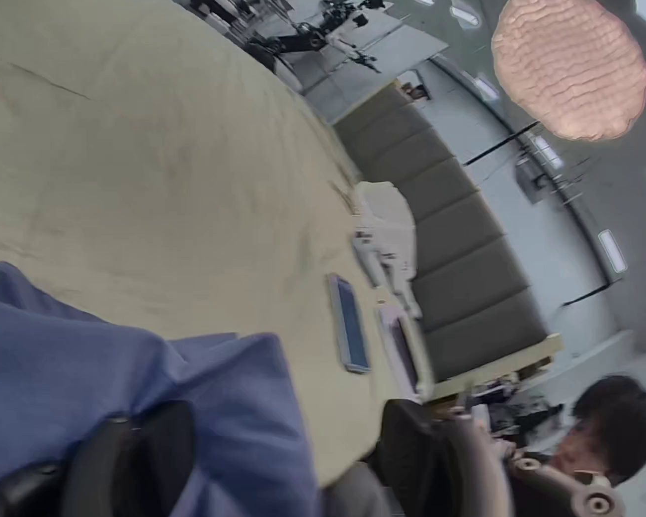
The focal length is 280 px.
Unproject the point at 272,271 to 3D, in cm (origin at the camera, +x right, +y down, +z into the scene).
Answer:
(-5.6, 1.4, 30.9)

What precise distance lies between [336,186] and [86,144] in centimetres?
60.3

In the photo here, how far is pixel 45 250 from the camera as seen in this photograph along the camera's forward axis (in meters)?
0.112

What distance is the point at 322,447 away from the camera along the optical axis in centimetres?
23.8

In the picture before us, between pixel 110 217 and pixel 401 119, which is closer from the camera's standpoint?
pixel 110 217

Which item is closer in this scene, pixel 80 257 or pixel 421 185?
pixel 80 257

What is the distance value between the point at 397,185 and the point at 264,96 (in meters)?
0.529

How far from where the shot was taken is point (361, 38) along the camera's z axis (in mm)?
2908

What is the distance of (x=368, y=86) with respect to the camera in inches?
100.08

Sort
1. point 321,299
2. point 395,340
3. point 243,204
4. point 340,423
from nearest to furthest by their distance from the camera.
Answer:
1. point 340,423
2. point 243,204
3. point 321,299
4. point 395,340

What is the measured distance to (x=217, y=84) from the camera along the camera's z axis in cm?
44.1

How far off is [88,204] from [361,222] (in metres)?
0.598

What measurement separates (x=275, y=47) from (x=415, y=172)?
7.084ft

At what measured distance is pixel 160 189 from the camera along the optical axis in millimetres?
220

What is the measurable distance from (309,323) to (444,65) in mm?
9403

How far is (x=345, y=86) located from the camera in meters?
2.788

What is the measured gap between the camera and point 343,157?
981 millimetres

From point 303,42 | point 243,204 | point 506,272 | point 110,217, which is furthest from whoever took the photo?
point 303,42

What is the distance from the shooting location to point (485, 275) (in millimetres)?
728

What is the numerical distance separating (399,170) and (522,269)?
0.522 meters

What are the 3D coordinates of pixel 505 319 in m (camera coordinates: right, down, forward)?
(0.509, 0.158, 0.671)

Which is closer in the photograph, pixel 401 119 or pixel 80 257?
pixel 80 257

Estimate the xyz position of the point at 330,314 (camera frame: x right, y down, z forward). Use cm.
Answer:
(1.0, 7.5, 37.5)
